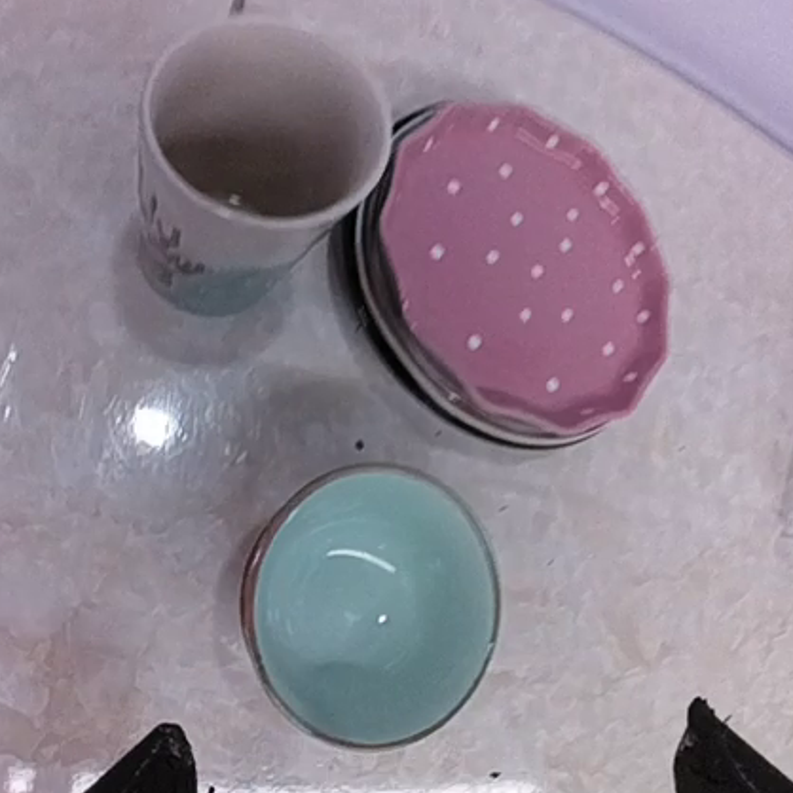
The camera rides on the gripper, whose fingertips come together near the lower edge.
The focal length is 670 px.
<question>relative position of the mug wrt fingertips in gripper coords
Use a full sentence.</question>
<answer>The gripper-frame move from the fingertips to the mug is 7.0 cm to the left, 8.7 cm up and 23.4 cm forward.</answer>
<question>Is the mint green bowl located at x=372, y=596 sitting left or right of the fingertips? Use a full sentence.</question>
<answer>Aligning the TCP with the mint green bowl requires a shift to the left.</answer>
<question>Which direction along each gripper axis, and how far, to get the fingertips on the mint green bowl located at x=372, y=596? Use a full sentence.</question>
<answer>It's 2.7 cm to the left, 13.2 cm down and 19.3 cm forward.</answer>
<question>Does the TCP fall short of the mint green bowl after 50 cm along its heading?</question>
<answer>No.</answer>
